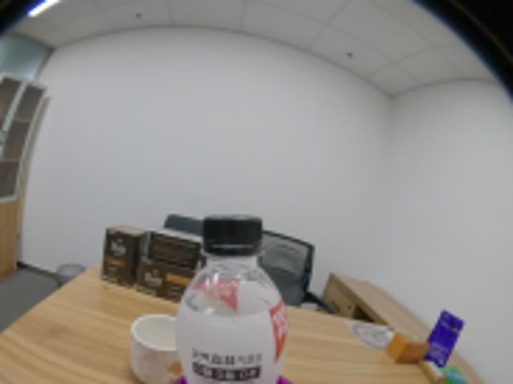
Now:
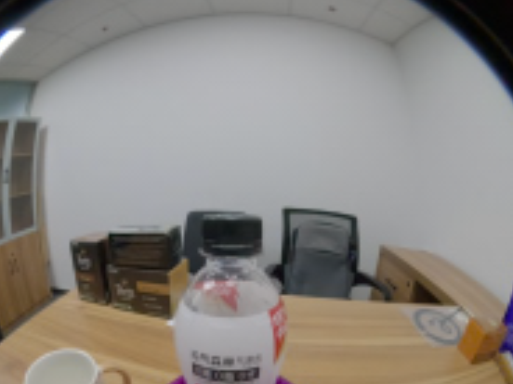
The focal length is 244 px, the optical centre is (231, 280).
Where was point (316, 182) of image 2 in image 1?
[284, 209]
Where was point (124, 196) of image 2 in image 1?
[108, 185]
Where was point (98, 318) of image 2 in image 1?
[127, 297]
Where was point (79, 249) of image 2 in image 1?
[116, 237]
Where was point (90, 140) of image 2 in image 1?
[89, 123]
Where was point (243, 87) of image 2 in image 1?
[243, 111]
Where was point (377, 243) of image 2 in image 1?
[328, 270]
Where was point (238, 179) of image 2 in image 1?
[217, 193]
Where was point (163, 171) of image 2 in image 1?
[151, 170]
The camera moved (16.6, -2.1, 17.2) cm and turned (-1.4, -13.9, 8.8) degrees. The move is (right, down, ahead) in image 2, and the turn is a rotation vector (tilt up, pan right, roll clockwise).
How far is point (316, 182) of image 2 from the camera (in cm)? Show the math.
Match in image 1: (284, 209)
Lens distortion: too large to triangulate
Depth by eye: about 144.9 cm
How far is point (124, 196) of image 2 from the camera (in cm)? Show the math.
Match in image 1: (108, 185)
Lens distortion: too large to triangulate
Depth by eye: about 165.9 cm
